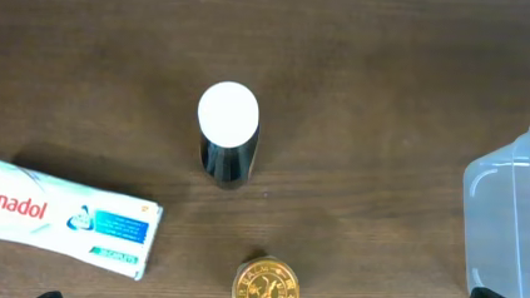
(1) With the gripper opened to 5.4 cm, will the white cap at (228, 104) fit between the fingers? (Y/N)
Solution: Y
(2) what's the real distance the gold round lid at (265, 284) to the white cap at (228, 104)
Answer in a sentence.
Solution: A straight line from the gold round lid at (265, 284) to the white cap at (228, 104) would be 0.111 m long.
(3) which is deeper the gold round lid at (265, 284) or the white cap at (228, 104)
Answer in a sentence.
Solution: Checking the gold round lid at (265, 284) against the white cap at (228, 104), the farther from the camera turns out to be the gold round lid.
